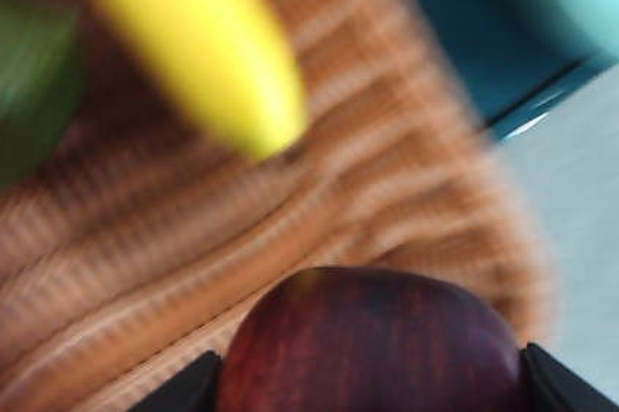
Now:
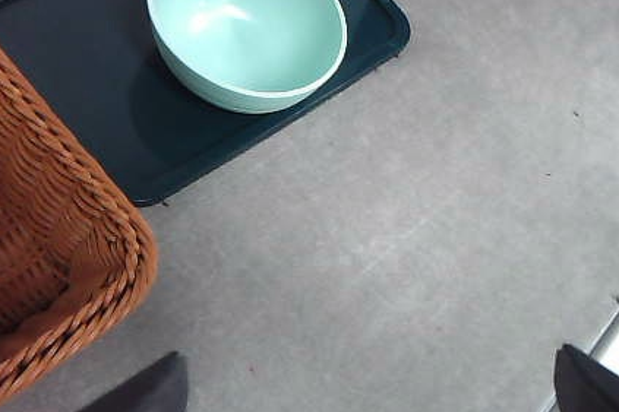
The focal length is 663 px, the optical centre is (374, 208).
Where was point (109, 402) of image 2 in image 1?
on the gripper
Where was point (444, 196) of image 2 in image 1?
out of view
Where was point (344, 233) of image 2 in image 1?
out of view
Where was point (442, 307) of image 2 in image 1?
out of view
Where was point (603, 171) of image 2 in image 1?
out of view
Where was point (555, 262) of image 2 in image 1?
out of view
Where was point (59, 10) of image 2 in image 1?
out of view
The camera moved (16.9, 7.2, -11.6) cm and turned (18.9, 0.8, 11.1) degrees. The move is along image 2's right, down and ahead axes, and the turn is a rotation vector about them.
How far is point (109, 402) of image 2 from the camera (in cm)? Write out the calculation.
In image 1: it moves with the camera, so can't triangulate
Estimated depth ≈ 10.1 cm
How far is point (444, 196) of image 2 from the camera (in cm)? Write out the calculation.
In image 1: out of view, so can't triangulate
Estimated depth ≈ 47.7 cm
